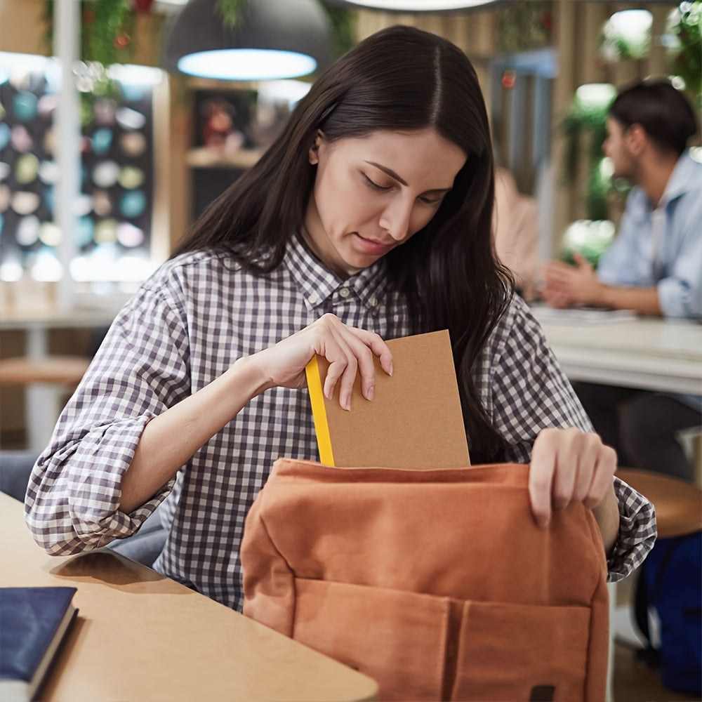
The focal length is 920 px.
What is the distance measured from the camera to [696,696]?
2.32 metres

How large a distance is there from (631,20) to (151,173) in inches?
123

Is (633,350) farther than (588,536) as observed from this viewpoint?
Yes

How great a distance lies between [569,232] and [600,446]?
5.02 m

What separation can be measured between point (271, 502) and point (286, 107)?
6070 mm

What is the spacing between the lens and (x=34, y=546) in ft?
3.37

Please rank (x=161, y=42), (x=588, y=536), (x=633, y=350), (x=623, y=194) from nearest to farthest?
(x=588, y=536) → (x=633, y=350) → (x=161, y=42) → (x=623, y=194)

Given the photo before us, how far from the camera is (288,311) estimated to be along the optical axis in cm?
125

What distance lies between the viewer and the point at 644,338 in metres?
2.37

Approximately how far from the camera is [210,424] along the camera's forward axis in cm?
100

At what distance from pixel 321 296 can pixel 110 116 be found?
5112 mm

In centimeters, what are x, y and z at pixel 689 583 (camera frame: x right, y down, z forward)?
(85, 59, 232)

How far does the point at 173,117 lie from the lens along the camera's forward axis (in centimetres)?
608

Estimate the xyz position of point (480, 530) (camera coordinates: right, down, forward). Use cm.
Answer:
(10, 14, 72)

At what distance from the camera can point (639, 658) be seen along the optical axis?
8.55ft

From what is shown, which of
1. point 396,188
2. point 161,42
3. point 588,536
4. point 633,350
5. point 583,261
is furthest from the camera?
point 161,42

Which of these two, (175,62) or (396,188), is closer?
(396,188)

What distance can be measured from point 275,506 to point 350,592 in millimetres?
92

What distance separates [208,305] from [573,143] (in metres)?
4.47

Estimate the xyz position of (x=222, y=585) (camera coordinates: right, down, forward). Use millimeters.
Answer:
(-165, 302, 1179)

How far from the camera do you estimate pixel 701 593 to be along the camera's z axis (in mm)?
2295

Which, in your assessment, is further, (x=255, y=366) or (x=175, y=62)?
(x=175, y=62)

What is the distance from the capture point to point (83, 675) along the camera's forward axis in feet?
2.31
